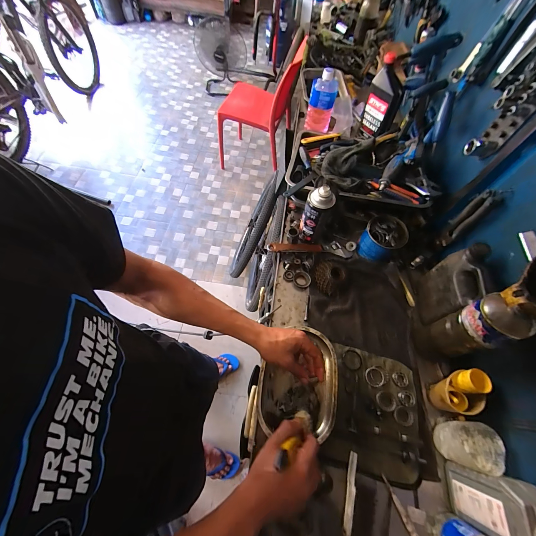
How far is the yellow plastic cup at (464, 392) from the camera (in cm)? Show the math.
Edge pixels: (427, 390), (492, 390)
Actual size ≈ 12.4 cm
Apparent size = 492 - 427 = 65 px
Focal length ≈ 250 px
Depth = focal length × actual size / apparent size = 250 × 12.4 / 65 = 47.7 cm
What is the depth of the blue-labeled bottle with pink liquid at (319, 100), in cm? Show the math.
Edge pixels: (329, 67), (315, 131)
Actual size ≈ 21.4 cm
Apparent size = √((329 - 315)² + (131 - 67)²) = 66 px
Depth = focal length × actual size / apparent size = 250 × 21.4 / 66 = 81.1 cm
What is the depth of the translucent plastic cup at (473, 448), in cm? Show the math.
Edge pixels: (433, 429), (505, 457)
Actual size ≈ 13.9 cm
Apparent size = √((505 - 433)² + (457 - 429)²) = 77 px
Depth = focal length × actual size / apparent size = 250 × 13.9 / 77 = 45.1 cm
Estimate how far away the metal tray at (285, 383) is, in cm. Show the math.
Edge pixels: (319, 332), (319, 443)
Actual size ≈ 23.1 cm
Apparent size = 443 - 332 = 111 px
Depth = focal length × actual size / apparent size = 250 × 23.1 / 111 = 52.0 cm
